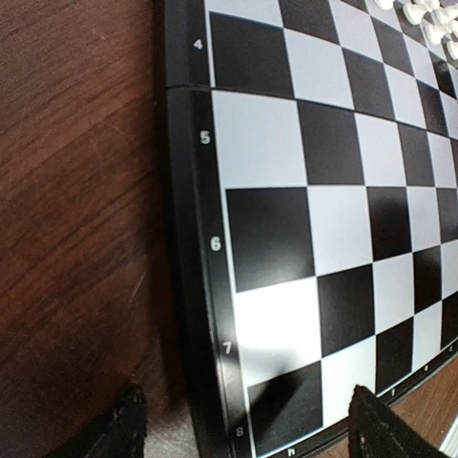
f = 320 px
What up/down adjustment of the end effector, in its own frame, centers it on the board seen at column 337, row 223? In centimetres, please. Up 4.4 centimetres.
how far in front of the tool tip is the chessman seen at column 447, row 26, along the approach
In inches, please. About 6.5 inches.
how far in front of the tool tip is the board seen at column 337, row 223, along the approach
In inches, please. About 1.8 inches.
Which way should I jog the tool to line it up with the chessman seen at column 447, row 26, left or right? Right.
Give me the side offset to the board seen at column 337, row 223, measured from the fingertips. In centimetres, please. Right 3.3 centimetres.
